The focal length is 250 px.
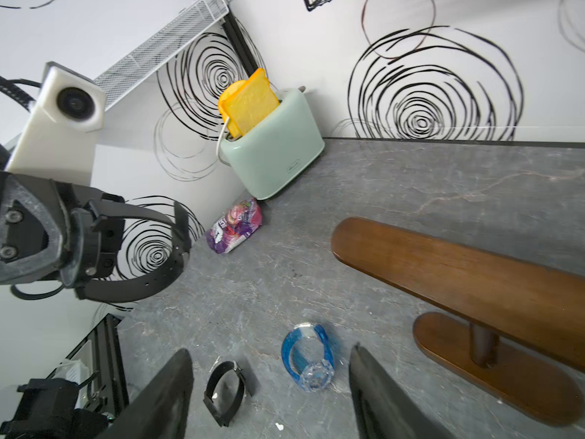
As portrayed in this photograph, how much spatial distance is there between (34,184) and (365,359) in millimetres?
206

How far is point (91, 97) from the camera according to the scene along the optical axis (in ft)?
0.556

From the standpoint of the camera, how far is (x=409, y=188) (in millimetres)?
462

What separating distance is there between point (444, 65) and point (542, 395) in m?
0.440

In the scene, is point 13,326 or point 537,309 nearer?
point 537,309

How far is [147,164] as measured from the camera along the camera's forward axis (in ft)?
2.004

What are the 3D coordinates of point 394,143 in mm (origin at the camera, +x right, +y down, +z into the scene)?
(219, -153, 557)

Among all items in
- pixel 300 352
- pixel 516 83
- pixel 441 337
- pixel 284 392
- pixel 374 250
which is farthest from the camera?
pixel 516 83

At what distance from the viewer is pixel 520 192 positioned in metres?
0.371

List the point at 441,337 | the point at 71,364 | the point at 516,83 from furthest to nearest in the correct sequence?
the point at 71,364, the point at 516,83, the point at 441,337

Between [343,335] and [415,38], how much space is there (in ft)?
1.531

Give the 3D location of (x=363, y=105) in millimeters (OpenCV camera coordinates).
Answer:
(164, -249, 597)

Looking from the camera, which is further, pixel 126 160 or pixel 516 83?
pixel 126 160

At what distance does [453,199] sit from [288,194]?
0.332 meters

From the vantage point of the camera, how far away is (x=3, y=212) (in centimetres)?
14.0

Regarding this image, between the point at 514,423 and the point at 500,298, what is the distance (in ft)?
0.525

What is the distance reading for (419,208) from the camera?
42.4 cm

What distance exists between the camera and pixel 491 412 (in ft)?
0.825

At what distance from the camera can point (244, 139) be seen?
1.736 feet

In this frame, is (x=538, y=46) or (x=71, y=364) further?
(x=71, y=364)

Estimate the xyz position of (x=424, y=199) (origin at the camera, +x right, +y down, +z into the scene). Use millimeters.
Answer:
(217, -31, 432)

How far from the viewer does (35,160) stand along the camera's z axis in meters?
0.162

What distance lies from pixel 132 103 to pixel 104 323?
52.8 cm
